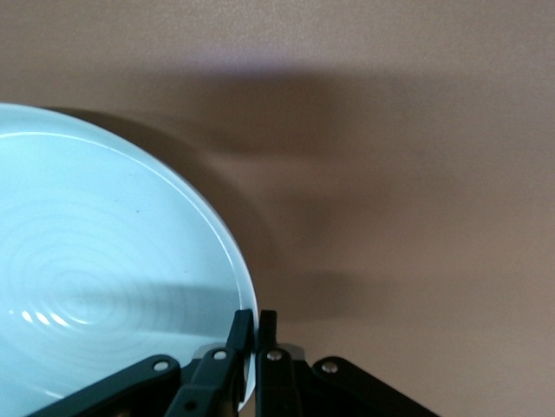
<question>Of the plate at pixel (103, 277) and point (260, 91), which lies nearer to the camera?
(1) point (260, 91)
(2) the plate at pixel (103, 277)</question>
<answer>1</answer>
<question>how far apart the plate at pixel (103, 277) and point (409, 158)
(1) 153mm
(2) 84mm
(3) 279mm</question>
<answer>1</answer>
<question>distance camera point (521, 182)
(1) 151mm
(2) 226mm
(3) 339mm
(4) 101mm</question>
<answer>1</answer>
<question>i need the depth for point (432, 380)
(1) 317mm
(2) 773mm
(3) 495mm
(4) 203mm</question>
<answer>4</answer>
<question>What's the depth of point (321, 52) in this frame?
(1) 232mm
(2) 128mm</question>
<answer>2</answer>
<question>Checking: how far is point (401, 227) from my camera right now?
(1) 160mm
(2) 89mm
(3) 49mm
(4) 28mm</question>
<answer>1</answer>
